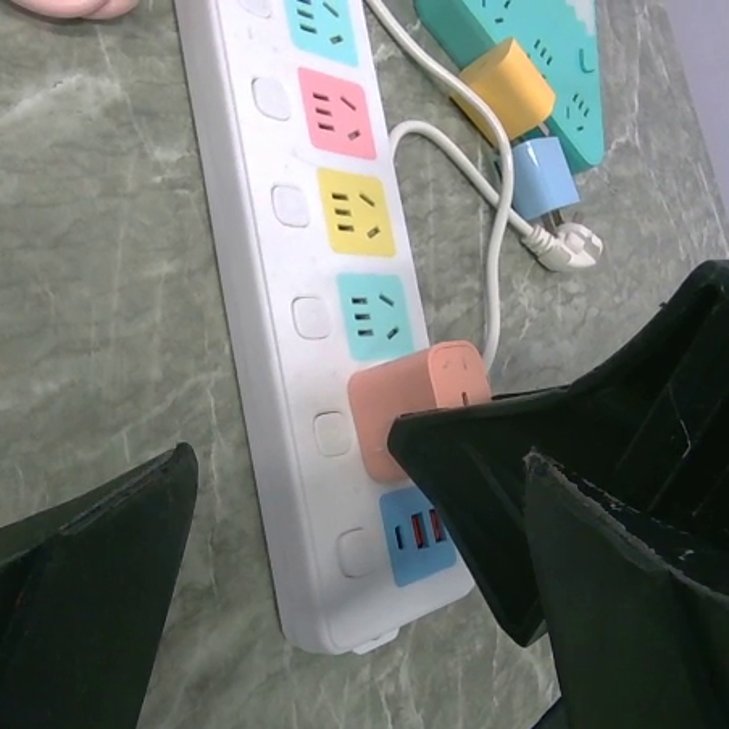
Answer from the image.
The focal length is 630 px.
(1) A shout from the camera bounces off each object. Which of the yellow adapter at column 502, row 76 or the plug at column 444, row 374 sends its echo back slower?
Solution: The yellow adapter
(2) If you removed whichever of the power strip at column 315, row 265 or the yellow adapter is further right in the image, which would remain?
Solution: The power strip
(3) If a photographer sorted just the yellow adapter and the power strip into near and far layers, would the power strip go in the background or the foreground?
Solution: The foreground
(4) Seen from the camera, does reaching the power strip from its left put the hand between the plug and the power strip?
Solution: No
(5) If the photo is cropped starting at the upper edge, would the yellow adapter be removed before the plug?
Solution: Yes
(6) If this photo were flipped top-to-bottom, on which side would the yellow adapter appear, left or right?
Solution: Right
